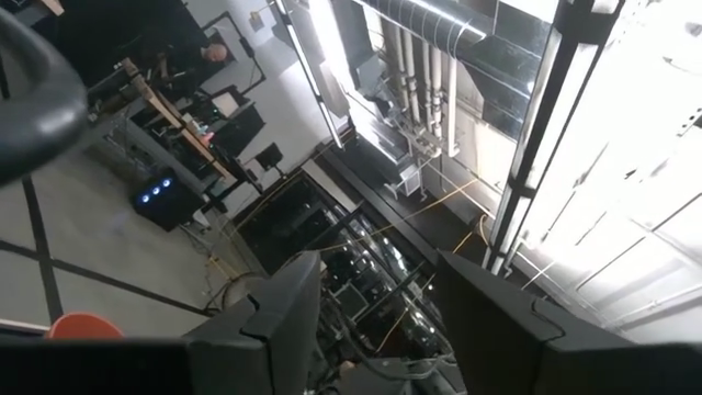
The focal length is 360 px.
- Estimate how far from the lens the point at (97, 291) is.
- 1.99 m
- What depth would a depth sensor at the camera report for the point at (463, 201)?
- 5.02 m
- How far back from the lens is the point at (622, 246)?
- 3.13 m
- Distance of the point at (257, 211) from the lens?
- 5.62 m
